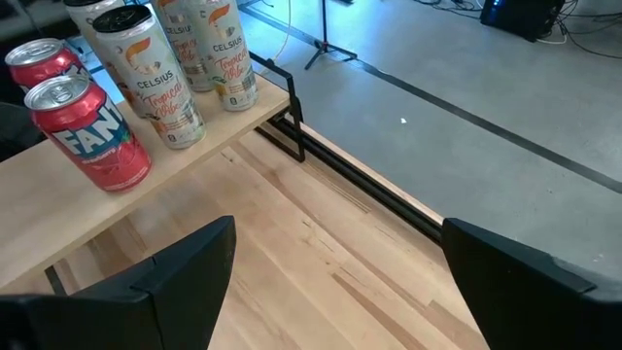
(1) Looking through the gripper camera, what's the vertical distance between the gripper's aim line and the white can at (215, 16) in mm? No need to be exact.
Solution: A correction of 98 mm up.
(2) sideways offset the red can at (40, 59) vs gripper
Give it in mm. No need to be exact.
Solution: Looks like 302 mm to the left.
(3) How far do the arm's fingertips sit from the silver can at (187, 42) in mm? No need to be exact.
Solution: I estimate 405 mm.
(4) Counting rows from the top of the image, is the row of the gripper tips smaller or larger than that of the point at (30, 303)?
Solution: The row number is smaller for the gripper tips.
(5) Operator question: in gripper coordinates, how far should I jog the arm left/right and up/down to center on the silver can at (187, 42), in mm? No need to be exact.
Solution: The sideways and vertical offset from the gripper's axis to the silver can at (187, 42) is 184 mm to the left and 75 mm up.
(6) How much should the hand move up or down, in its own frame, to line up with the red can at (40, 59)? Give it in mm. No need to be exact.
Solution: For the arm to point straight at the red can at (40, 59), its up/down shift in the gripper frame is 54 mm up.
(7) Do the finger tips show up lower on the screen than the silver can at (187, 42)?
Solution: Yes.
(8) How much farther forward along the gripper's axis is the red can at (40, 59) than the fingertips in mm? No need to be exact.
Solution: I'd say 251 mm.
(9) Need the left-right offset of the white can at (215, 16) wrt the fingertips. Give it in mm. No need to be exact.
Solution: For the white can at (215, 16): 122 mm to the left.
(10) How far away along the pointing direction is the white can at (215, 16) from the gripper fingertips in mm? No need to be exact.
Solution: Looks like 281 mm.
